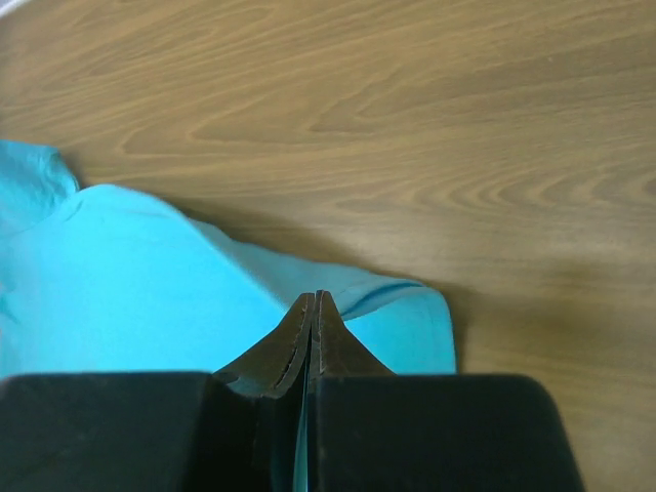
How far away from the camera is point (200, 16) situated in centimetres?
37.8

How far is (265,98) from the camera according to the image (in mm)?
327

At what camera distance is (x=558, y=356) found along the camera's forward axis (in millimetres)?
209

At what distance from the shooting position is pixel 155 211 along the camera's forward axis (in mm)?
368

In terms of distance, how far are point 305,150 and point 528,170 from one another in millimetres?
153

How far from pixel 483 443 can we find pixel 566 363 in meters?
0.213

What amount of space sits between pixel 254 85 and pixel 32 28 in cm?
46.2

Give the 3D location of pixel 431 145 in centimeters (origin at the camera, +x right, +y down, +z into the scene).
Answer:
(6.3, -6.5, 25.3)

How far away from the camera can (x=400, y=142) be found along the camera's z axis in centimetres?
26.4

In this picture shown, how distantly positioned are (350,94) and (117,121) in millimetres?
289

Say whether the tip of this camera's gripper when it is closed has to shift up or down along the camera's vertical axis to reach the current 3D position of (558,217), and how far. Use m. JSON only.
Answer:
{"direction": "up", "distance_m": 0.036}

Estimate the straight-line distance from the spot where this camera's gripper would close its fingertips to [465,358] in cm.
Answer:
12.6

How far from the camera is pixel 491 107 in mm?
236

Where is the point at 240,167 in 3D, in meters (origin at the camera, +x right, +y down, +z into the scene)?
(-0.074, -0.067, 0.337)

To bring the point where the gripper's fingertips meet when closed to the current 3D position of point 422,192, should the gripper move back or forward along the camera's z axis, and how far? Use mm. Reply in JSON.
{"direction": "forward", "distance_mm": 105}

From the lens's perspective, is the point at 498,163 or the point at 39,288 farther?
the point at 39,288

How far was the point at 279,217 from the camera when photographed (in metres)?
0.311

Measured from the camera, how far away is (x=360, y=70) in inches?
11.18

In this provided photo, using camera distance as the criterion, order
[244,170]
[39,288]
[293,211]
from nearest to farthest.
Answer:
[293,211], [244,170], [39,288]

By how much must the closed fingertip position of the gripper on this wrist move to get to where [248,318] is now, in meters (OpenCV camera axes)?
(-0.055, 0.032, 0.152)

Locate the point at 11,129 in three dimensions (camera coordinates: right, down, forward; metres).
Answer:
(-0.458, -0.172, 0.577)

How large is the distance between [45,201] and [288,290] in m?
0.362

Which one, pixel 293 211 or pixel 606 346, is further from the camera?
pixel 293 211

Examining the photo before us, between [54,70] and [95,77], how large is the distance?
10.6 cm

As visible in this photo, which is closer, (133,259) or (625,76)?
(625,76)

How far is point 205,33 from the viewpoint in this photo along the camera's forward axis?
373 mm

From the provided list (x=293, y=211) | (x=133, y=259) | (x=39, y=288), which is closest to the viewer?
(x=293, y=211)
